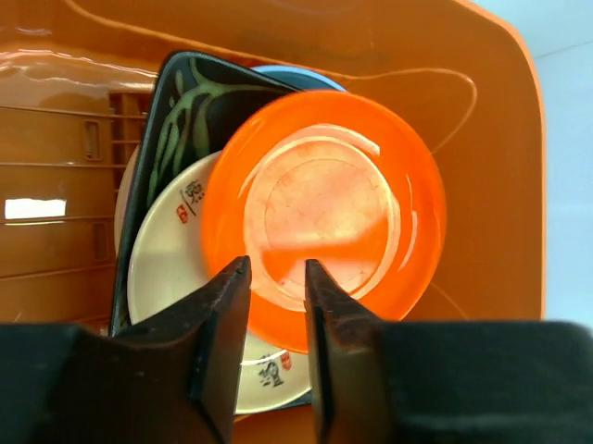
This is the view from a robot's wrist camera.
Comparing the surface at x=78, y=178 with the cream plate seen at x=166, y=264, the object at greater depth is the surface at x=78, y=178.
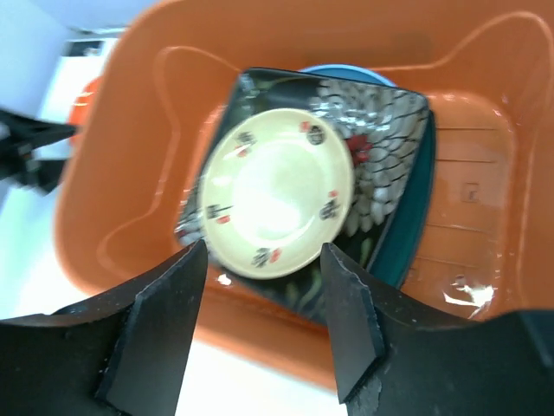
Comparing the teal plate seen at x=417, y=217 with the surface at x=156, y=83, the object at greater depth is the surface at x=156, y=83.
